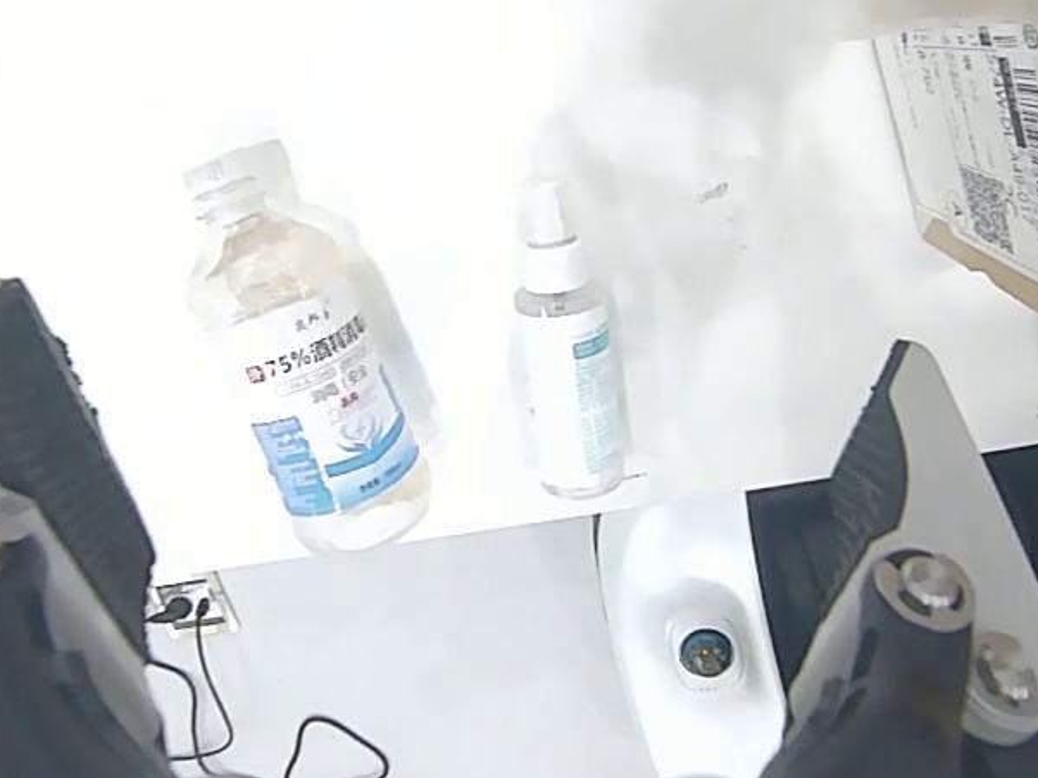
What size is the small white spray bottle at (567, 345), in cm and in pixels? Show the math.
Physical span ≈ 13.9 cm
Opposite edges: (545, 179), (587, 496)
Span in pixels = √((587 − 545)² + (496 − 179)²) = 320 px
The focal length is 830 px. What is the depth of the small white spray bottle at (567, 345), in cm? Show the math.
Distance = focal length × physical span ÷ span in pixels = 830 × 13.9 ÷ 320 = 36.1 cm
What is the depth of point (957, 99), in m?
0.25
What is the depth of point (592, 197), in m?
0.36
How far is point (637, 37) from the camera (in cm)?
33.4
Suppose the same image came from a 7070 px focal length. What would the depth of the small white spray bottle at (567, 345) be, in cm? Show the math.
Distance = focal length × physical span ÷ span in pixels = 7070 × 13.9 ÷ 320 = 307.1 cm
